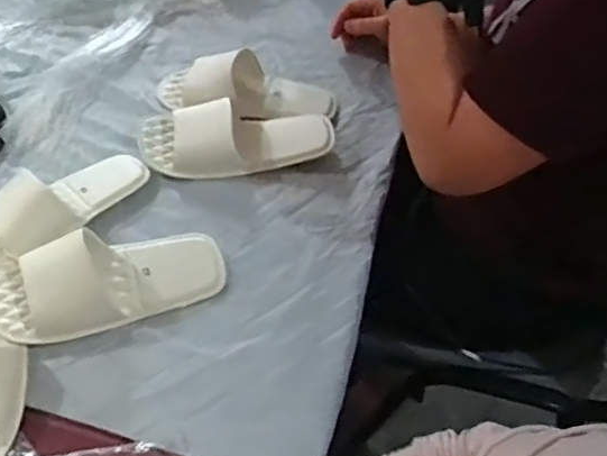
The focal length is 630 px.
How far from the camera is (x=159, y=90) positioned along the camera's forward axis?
0.833 m

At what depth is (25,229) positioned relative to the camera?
2.092 ft

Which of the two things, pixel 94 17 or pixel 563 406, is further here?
pixel 94 17

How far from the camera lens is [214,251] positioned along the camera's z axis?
0.675 m

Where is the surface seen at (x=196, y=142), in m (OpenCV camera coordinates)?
(-0.127, -0.101, 0.750)

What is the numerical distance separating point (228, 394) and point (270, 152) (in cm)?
31.2

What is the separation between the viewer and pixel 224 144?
745mm

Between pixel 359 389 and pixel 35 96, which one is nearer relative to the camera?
pixel 35 96

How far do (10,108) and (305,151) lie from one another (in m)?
0.382

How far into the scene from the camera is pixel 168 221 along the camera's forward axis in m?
0.713

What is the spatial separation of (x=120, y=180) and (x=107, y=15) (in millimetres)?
346

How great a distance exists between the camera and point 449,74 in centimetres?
55.9

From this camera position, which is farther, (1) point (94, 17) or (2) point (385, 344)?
(1) point (94, 17)

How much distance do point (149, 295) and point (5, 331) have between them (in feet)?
0.462

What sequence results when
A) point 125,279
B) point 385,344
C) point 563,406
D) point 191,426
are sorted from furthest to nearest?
point 385,344
point 563,406
point 125,279
point 191,426

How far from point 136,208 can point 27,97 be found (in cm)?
24.0

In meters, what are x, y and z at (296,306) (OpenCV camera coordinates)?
(-0.007, 0.082, 0.659)

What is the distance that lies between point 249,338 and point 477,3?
15.64 inches

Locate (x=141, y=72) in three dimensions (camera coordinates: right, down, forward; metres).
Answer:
(-0.220, -0.211, 0.861)

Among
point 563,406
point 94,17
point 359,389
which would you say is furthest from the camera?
point 359,389

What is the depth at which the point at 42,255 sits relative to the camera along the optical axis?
59.7 centimetres

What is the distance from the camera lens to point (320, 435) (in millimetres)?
573

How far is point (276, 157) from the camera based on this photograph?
767mm
